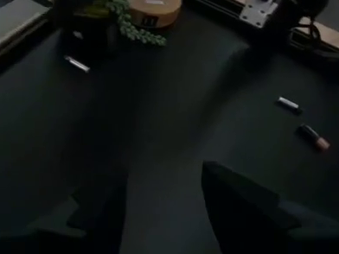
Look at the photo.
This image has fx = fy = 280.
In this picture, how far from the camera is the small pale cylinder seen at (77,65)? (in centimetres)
43.1 cm.
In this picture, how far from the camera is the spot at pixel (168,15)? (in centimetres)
53.2 cm.
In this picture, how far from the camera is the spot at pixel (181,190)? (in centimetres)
36.3 cm.
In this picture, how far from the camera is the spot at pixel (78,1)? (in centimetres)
26.8 cm.
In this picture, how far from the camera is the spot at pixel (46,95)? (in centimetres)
38.4 cm.
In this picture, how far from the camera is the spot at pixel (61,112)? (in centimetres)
37.4 cm.
